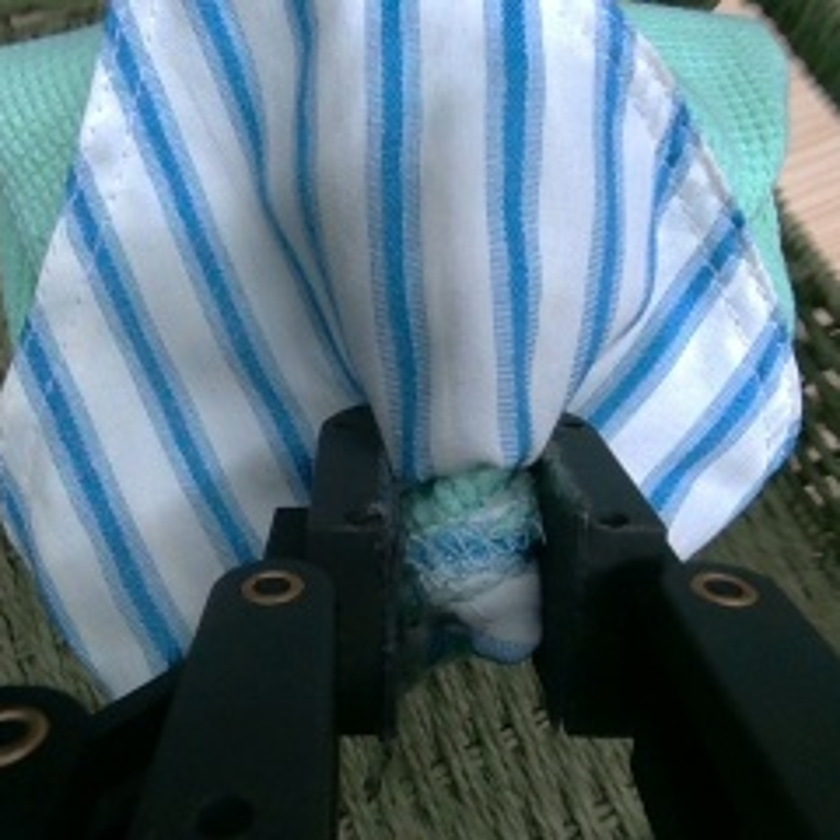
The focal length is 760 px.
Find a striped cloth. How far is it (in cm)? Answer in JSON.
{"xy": [404, 218], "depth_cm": 8.3}
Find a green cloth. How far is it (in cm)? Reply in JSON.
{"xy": [22, 85], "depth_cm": 10.8}
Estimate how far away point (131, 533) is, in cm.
10.0
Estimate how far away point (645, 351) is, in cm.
10.0
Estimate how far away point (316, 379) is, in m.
0.10
